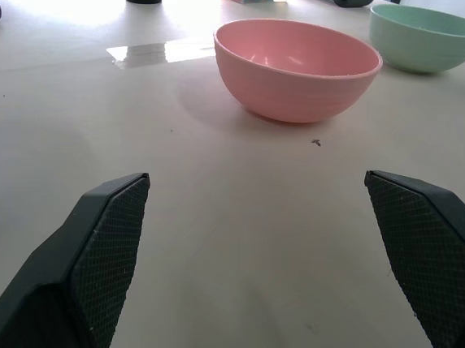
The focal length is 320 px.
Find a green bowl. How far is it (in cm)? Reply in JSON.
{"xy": [416, 39], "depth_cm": 33.1}
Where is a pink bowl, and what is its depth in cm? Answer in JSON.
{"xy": [273, 83], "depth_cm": 21.0}
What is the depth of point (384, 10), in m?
0.40
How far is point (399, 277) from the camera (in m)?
0.08
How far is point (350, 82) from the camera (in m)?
0.21
